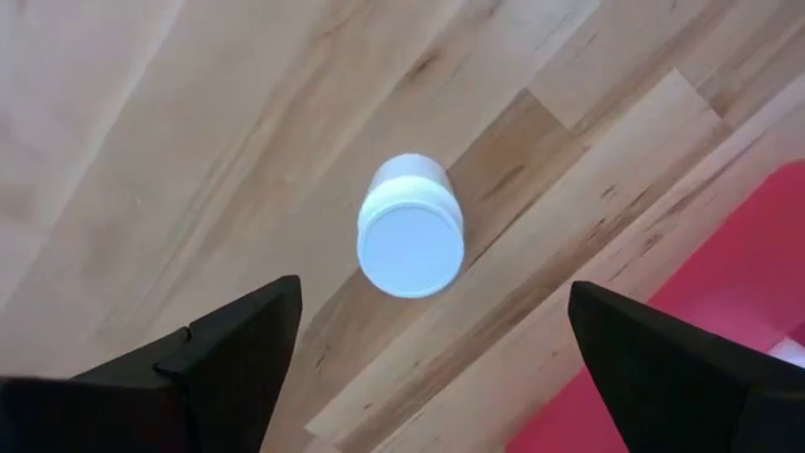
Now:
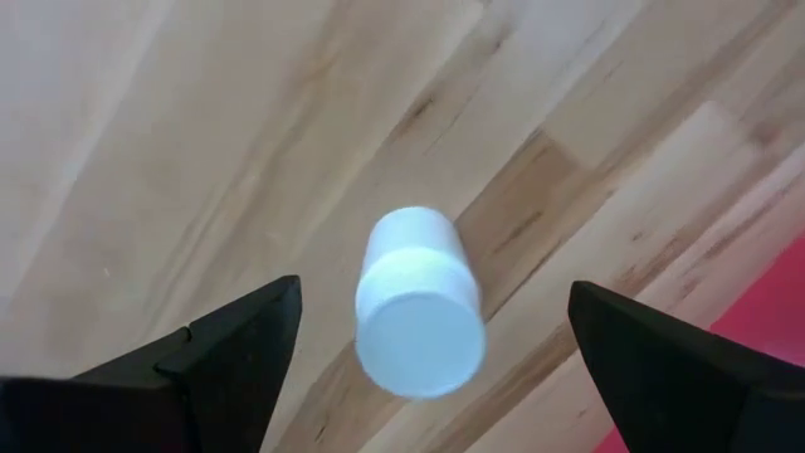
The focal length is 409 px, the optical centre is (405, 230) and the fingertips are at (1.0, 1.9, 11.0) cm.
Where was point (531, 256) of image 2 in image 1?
[513, 205]
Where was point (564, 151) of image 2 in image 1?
[546, 110]
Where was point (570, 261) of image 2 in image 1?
[548, 211]
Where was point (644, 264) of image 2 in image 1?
[613, 217]
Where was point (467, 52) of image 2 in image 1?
[465, 16]
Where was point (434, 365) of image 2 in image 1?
[422, 271]
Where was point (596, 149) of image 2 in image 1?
[574, 109]
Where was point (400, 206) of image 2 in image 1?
[400, 153]
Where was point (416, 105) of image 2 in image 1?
[420, 61]
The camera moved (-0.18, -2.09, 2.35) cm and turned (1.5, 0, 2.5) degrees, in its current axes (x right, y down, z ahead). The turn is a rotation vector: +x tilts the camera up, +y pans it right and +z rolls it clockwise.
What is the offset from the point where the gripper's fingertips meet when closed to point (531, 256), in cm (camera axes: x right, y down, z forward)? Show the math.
In image 1: (513, 205)
Lens distortion: small
Without the rotation = (513, 205) rotated by (-1.5, 0, -2.5) degrees = (512, 211)
Shift in y = 211 - 256 = -45 px
Pixels from centre = 211 - 230 = -19 px
Depth = (focal length * move down - pixels from centre * move ahead) / shift = (409 * (-2.09) - (-19) * 2.35) / (-45) = (-854.81 - (-44.65)) / (-45) = -810.16 / (-45) = 18.0 cm
Right of the camera = (x - centre x) * depth / focal length = (531 - 405) * 18.0 / 409 = 5.5 cm
Down from the camera = (y - centre y) * depth / focal length = (256 - 230) * 18.0 / 409 = 1.1 cm
Offset = (right, down, depth) - fingertips = (5.5, 1.1, 18.0) - (1.0, 1.9, 11.0) = (4.5, -0.8, 7.0) cm
If I closed now, would that point be between the fingertips? no
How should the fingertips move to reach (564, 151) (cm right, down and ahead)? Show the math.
In image 1: (546, 110)
Lens distortion: small
Without the rotation = (546, 110) rotated by (-1.5, 0, -2.5) degrees = (540, 116)
Shift in y = 116 - 151 = -35 px
Pixels from centre = 116 - 230 = -114 px
Depth = (focal length * move down - pixels from centre * move ahead) / shift = (409 * (-2.09) - (-114) * 2.35) / (-35) = (-854.81 - (-267.9)) / (-35) = -586.91 / (-35) = 16.8 cm
Right of the camera = (x - centre x) * depth / focal length = (564 - 405) * 16.8 / 409 = 6.5 cm
Down from the camera = (y - centre y) * depth / focal length = (151 - 230) * 16.8 / 409 = -3.2 cm
Offset = (right, down, depth) - fingertips = (6.5, -3.2, 16.8) - (1.0, 1.9, 11.0) = (5.5, -5.1, 5.8) cm
If I closed now, would that point be between the fingertips? no
